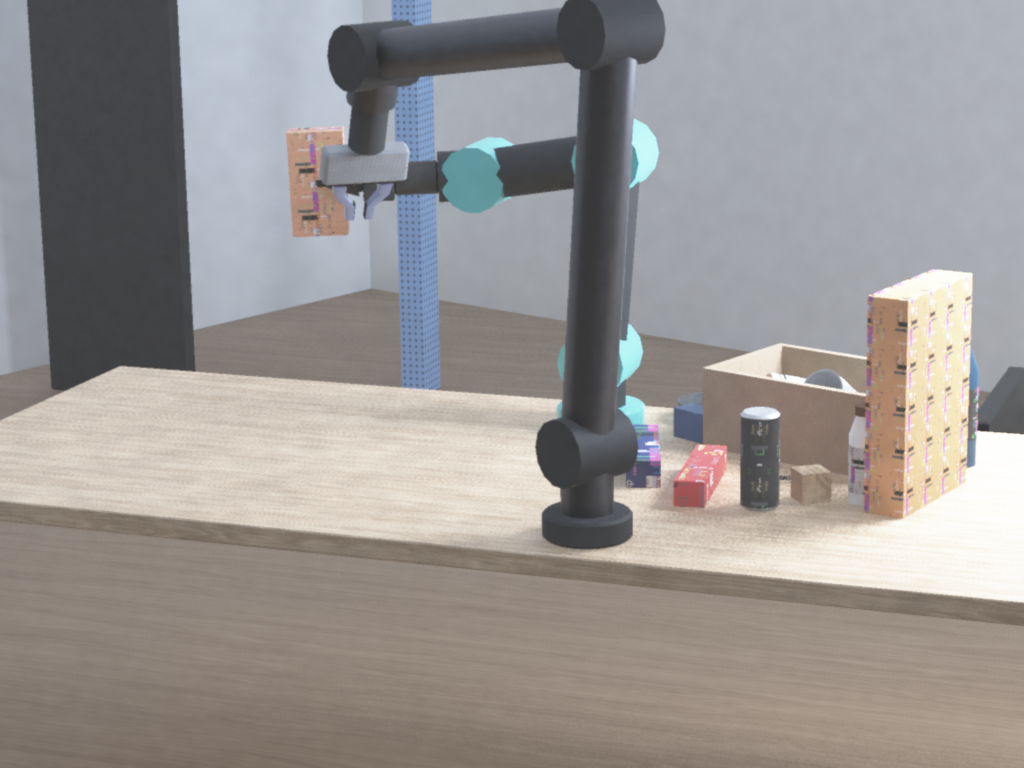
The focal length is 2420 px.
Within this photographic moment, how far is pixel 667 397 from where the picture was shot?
6.33 meters

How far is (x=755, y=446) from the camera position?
323.9cm

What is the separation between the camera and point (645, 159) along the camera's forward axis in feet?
11.72

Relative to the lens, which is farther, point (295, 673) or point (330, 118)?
point (330, 118)

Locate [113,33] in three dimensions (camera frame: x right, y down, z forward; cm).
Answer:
(-102.0, -89.7, 619.8)

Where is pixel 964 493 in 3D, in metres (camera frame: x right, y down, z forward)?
(0.623, 0.151, 3.332)

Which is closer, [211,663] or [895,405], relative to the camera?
[895,405]

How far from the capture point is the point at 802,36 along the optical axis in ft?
21.32

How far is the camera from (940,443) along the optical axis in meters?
3.29

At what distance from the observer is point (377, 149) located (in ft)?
11.04

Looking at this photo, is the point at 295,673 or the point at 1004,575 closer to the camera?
the point at 1004,575

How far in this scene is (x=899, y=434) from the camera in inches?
125.90

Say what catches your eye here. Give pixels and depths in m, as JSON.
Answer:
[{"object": "box", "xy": [646, 459], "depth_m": 3.377}]

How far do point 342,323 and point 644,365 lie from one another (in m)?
1.06

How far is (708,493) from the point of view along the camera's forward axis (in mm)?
3310

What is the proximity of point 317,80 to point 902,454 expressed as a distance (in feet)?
14.79

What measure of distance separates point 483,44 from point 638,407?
0.79m

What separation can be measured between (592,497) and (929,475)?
0.49 m
